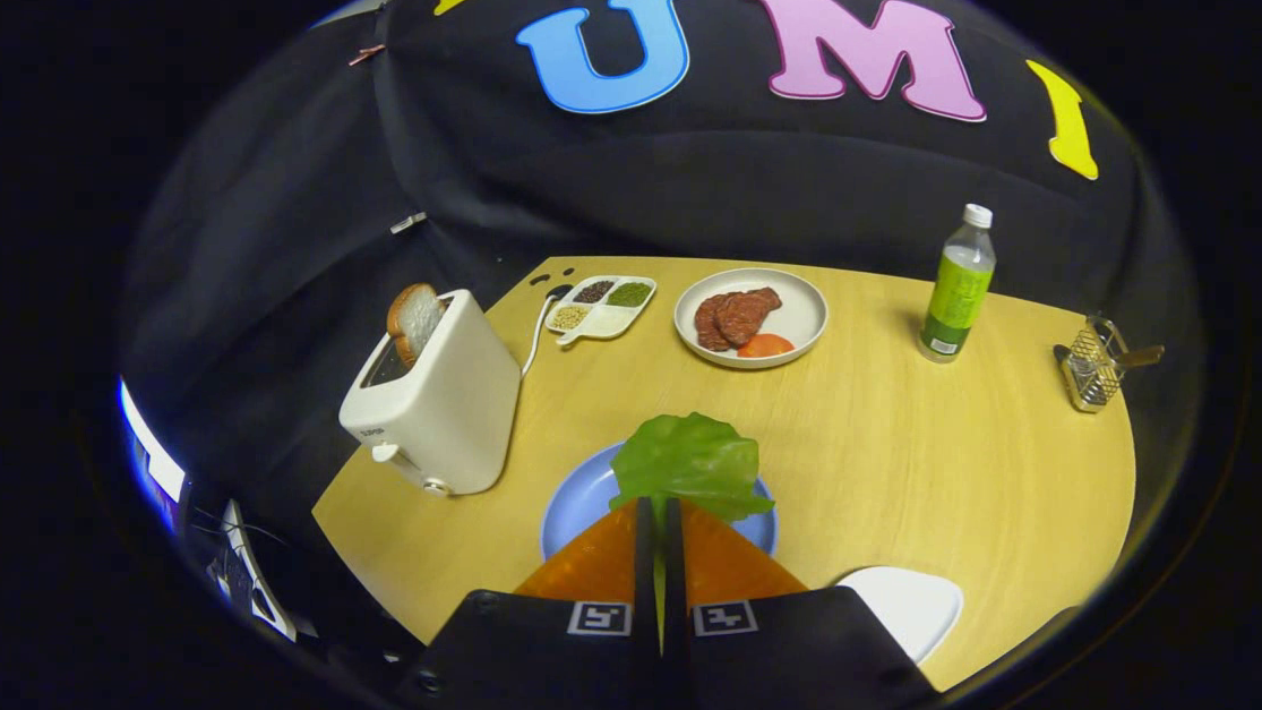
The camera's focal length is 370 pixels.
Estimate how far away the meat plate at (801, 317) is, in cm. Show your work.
Real size ≈ 20.2 cm
Edge pixels: (674, 318), (827, 318)
Apparent size = 827 - 674 = 153 px
Distance from the camera = focal length × real size / apparent size = 370 × 20.2 / 153 = 48.8 cm
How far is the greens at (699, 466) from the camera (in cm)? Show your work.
Real size ≈ 6.8 cm
Edge pixels: (614, 456), (757, 473)
Apparent size = √((757 - 614)² + (473 - 456)²) = 144 px
Distance from the camera = focal length × real size / apparent size = 370 × 6.8 / 144 = 17.5 cm
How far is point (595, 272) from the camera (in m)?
0.669
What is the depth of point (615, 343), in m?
0.497
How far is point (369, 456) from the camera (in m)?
0.427
